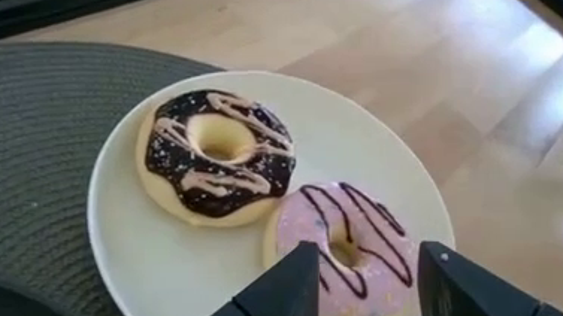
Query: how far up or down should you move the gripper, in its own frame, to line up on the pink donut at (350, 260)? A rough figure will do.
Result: The gripper's vertical error to the pink donut at (350, 260), expressed in its own frame, is 6cm down.
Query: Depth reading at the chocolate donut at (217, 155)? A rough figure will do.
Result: Close to 25cm.
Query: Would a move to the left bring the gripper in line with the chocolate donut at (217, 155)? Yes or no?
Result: yes
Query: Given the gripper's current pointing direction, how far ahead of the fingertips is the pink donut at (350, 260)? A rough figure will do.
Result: Something like 12cm.
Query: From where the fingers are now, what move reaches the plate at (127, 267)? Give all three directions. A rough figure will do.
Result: I'd say 10cm to the left, 5cm down and 9cm forward.
